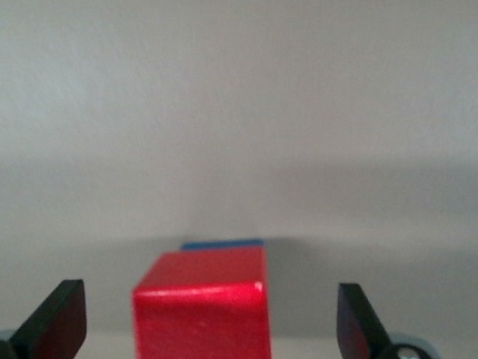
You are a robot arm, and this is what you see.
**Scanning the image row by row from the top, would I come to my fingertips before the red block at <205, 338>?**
Yes

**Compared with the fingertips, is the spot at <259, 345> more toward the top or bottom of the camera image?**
Bottom

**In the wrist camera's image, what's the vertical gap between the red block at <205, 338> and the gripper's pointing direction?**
Down by 0.7 inches

